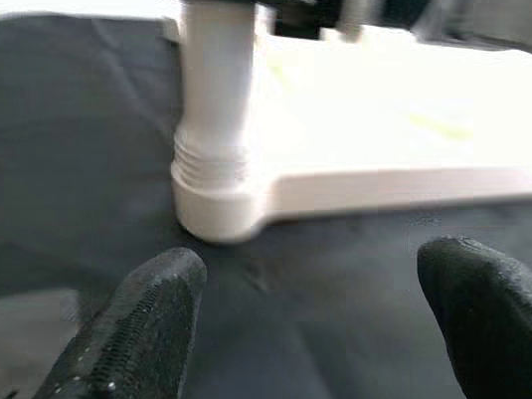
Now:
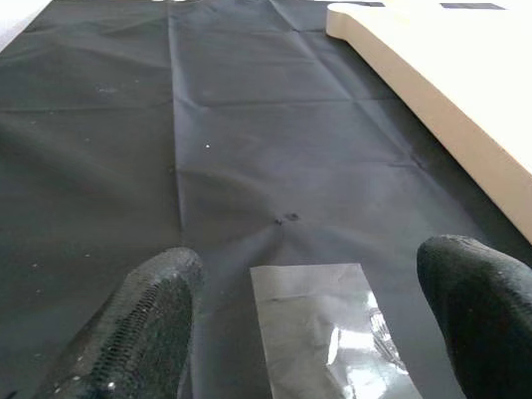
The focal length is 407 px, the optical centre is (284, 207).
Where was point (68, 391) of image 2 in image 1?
on the gripper
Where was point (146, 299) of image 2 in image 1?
on the gripper
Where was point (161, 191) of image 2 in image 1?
out of view
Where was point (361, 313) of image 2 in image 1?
hidden
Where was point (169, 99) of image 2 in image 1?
out of view
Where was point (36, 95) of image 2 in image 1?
out of view
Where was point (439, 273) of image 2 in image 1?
on the gripper
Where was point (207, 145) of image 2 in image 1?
out of view
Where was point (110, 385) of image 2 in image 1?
on the gripper
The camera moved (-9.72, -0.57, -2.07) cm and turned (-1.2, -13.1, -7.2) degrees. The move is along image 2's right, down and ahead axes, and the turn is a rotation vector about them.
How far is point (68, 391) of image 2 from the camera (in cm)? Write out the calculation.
Match in image 1: it moves with the camera, so can't triangulate
Depth ≈ 5.6 cm
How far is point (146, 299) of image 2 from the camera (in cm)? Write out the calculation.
Match in image 1: it moves with the camera, so can't triangulate
Depth ≈ 7.2 cm
